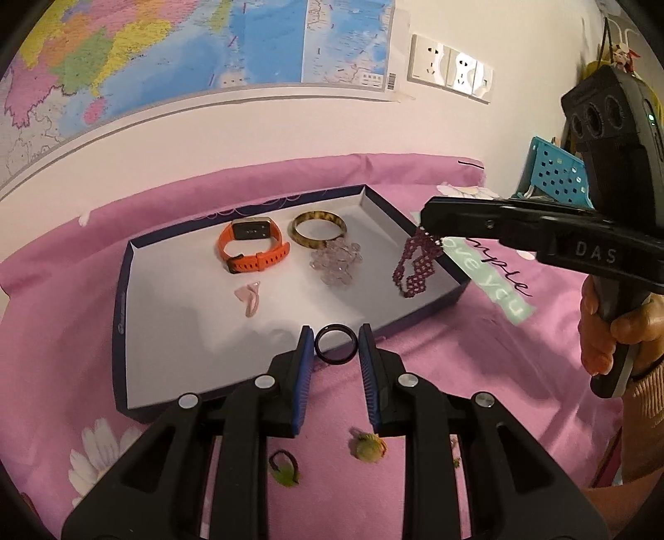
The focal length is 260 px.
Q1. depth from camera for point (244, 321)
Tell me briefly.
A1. It's about 192 millimeters away.

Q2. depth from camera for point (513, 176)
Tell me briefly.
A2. It's about 639 millimeters away.

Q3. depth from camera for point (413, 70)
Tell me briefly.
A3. It's about 306 millimeters away.

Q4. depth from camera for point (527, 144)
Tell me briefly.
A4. It's about 566 millimeters away.

